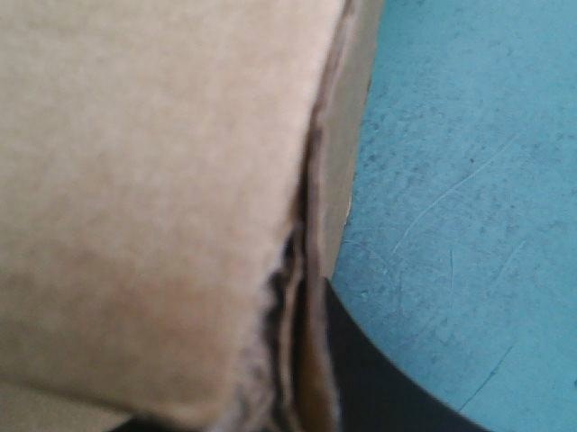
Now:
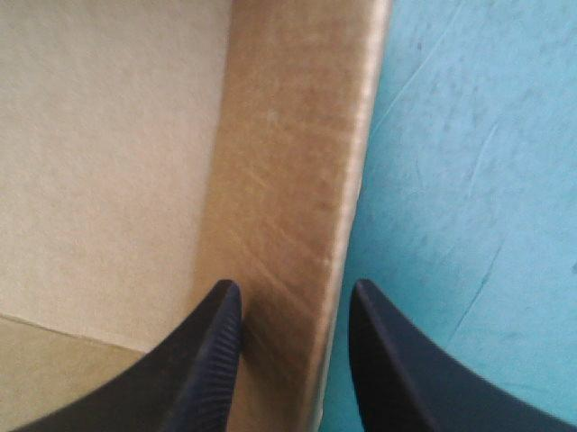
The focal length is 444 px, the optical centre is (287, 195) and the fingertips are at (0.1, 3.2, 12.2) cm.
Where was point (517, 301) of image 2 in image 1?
[519, 400]
